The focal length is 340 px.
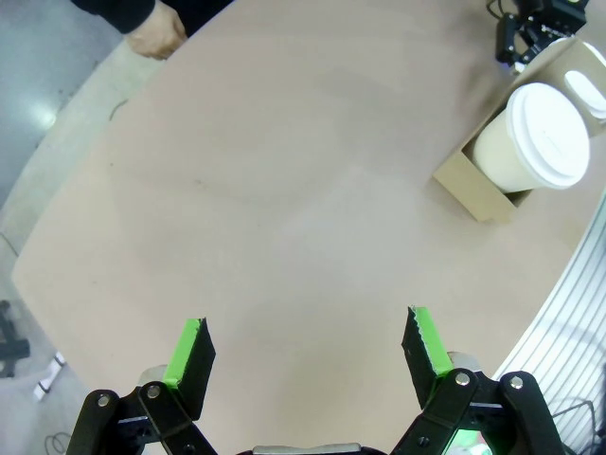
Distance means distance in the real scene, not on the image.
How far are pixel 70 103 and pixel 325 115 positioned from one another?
171.0 centimetres

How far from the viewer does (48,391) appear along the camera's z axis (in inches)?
50.66

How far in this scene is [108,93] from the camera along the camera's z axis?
4.653 ft

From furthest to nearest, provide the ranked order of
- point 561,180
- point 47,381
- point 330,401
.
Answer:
point 47,381 → point 330,401 → point 561,180

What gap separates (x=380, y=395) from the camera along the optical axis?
364 mm

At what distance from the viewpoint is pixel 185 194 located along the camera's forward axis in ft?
1.31

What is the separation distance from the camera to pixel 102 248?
1.306 feet

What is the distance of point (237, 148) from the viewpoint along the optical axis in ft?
1.32

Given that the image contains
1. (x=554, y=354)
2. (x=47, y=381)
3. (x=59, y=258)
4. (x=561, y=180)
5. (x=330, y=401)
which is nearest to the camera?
(x=561, y=180)

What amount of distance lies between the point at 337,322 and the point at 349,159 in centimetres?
18.8

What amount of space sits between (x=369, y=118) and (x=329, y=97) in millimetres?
57

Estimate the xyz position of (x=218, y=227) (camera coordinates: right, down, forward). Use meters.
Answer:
(-0.099, -0.006, 0.393)

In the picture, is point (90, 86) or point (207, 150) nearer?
point (207, 150)

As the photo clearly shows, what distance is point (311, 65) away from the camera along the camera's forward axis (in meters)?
0.41

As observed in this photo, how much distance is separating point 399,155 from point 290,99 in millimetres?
151

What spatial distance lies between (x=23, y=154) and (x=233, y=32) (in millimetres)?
1785

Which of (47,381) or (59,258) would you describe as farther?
(47,381)

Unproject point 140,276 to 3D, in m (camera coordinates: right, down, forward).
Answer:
(-0.201, 0.054, 0.392)

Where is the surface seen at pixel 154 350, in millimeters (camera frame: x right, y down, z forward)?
(-183, 146, 381)

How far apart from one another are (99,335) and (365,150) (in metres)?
0.41

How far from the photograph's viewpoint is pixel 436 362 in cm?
10.1

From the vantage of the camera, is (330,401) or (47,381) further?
(47,381)

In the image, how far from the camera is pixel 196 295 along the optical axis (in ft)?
1.27
